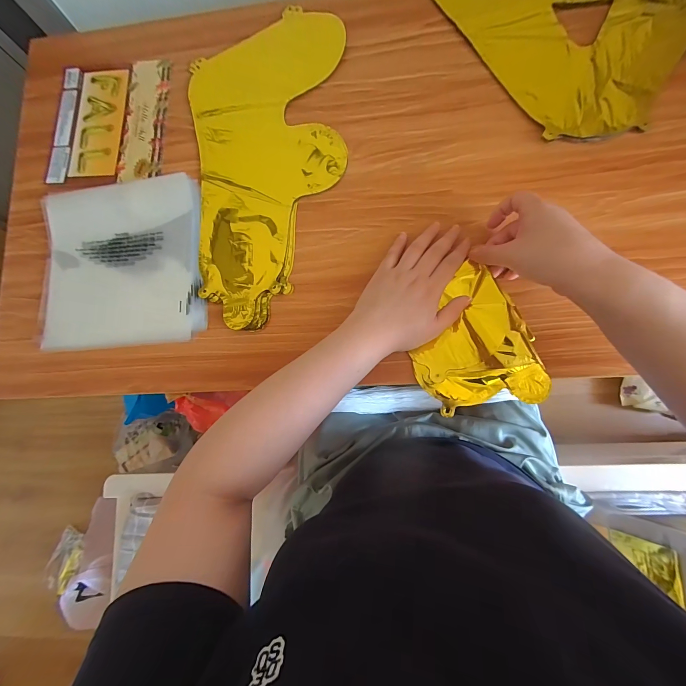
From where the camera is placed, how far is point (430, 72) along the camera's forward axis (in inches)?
15.88

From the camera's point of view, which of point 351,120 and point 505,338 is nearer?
point 505,338

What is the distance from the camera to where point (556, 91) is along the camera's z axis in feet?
1.238

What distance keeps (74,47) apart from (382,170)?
1.900 feet

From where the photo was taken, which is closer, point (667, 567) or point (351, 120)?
point (351, 120)

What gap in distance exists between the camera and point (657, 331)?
23.5cm

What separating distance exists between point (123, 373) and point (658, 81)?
742 mm

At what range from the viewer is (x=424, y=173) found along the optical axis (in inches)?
15.30

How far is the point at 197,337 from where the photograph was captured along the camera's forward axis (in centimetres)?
38.6

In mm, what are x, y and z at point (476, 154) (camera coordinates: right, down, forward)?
(164, -232, 381)

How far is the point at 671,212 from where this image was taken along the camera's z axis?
0.346 meters

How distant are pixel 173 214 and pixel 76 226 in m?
0.130

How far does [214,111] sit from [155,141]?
9.3 cm

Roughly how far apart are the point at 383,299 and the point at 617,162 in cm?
32.0

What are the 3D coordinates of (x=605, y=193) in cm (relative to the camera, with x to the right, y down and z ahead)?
(30.2, -17.2, 35.7)

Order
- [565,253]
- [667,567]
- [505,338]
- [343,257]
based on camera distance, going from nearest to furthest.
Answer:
[565,253]
[505,338]
[343,257]
[667,567]

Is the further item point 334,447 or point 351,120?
point 334,447

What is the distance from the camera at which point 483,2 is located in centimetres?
40.2

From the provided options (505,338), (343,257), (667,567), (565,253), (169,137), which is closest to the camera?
(565,253)

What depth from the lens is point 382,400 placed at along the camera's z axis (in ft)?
1.996

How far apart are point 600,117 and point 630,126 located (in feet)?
0.111

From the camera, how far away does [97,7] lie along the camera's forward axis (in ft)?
2.050

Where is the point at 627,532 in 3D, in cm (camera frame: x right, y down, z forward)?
(49.7, 33.1, 54.3)
